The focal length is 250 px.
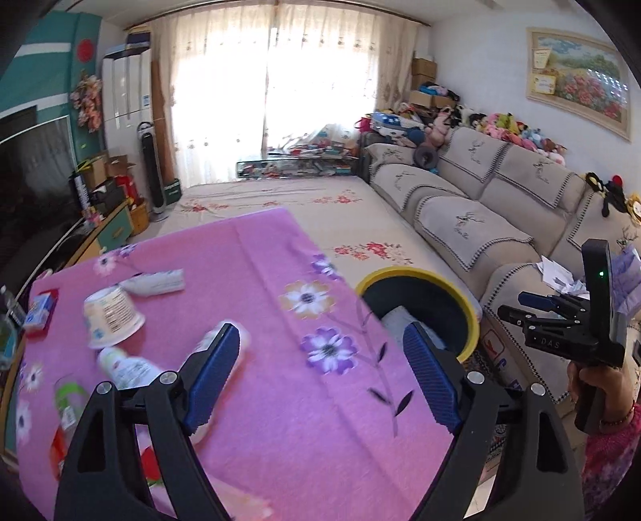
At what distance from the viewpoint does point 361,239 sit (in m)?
1.465

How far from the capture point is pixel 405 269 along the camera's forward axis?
467 millimetres

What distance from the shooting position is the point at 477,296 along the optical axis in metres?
1.026

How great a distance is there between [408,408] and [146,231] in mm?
2296

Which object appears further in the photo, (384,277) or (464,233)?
(464,233)

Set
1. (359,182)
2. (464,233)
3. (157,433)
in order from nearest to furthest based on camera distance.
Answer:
1. (157,433)
2. (464,233)
3. (359,182)

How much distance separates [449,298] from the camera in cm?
42.8

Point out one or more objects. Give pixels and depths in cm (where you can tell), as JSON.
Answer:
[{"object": "small carton", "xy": [38, 311]}, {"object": "white bottle", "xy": [209, 338]}, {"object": "TV", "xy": [32, 180]}, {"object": "green-capped bottle", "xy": [124, 365], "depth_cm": 17.1}, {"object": "paper cup", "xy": [112, 317], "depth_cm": 20.5}, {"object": "crushed tube", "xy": [156, 283], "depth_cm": 30.7}]

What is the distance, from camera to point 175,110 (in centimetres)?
194.6

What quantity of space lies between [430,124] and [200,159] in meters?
2.487

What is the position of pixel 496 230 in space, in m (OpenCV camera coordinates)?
(0.951, -0.183, 1.058)

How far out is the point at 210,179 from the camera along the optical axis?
2.498 metres

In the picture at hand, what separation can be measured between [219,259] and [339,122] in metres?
2.662

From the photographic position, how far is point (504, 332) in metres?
0.812

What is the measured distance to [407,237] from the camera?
1.504 metres

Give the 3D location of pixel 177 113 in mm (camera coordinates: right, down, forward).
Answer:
(-1513, -1630, 1969)

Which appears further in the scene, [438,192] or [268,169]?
[268,169]

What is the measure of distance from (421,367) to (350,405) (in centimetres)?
15.8
